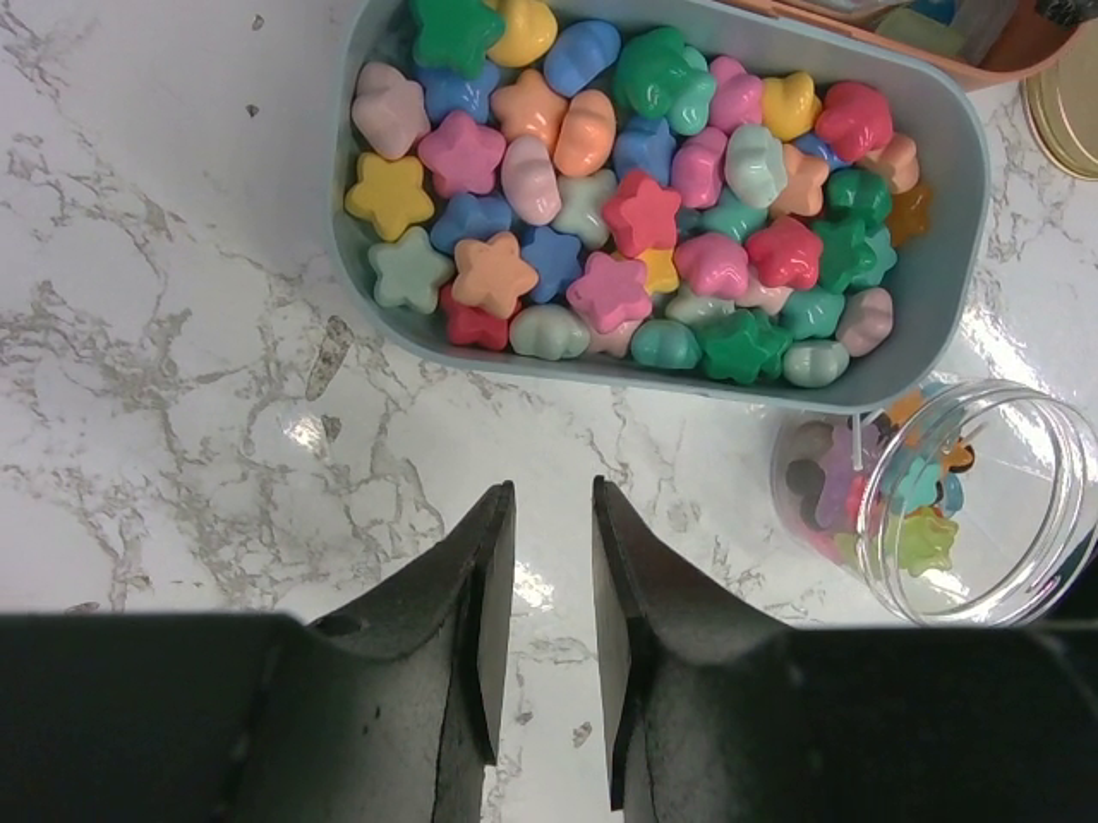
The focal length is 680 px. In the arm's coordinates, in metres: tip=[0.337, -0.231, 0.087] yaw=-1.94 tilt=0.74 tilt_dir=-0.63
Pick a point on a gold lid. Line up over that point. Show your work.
Gold lid: pixel (1061, 110)
Where the gripper would land: (502, 432)
Offset right in the picture ~ 0.203 m
Offset up in the picture ~ 0.109 m
Picture right, in the arm's axes = (cos(yaw), sin(yaw)) = (cos(-1.94), sin(-1.94)) = (-0.361, -0.933)
Picture up, in the arm's axes = (-sin(yaw), cos(yaw)) = (0.933, -0.361)
Move = offset right * picture right + offset up * picture up = 0.203 * (-0.361, -0.933) + 0.109 * (0.933, -0.361) = (0.028, -0.229) m
New position = tip + move = (0.337, -0.231) + (0.028, -0.229) = (0.365, -0.460) m
Length of the move = sqrt(0.028**2 + (-0.229)**2) = 0.231 m
Lined up before the move (within 0.02 m)? 0.231 >= 0.02, so no
